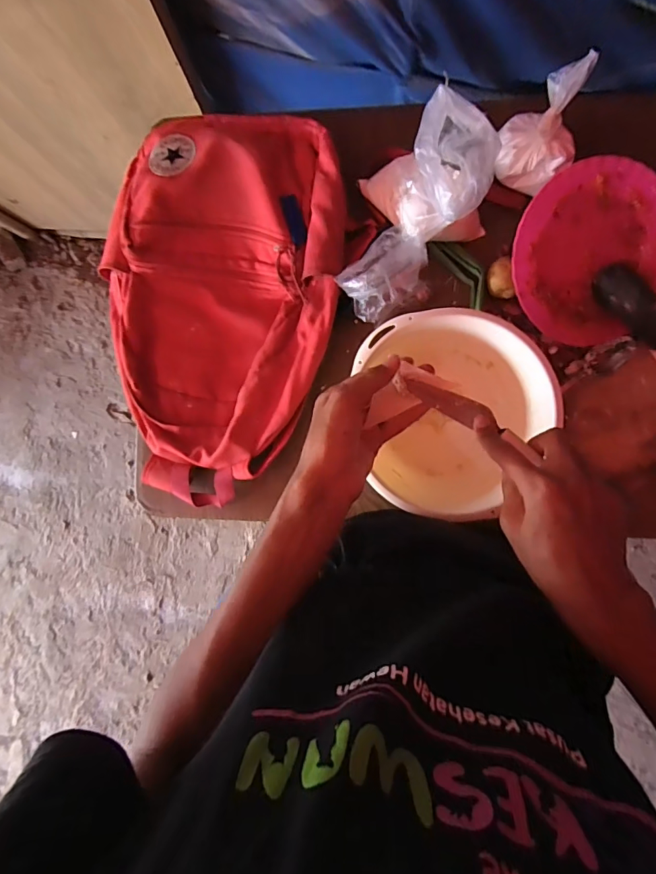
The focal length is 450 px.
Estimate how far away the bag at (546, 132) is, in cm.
55.8
